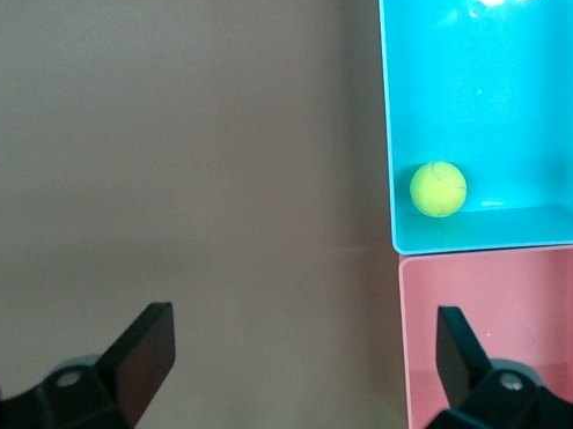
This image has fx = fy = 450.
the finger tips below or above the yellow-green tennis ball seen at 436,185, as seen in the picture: below
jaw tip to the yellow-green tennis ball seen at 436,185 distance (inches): 14.5
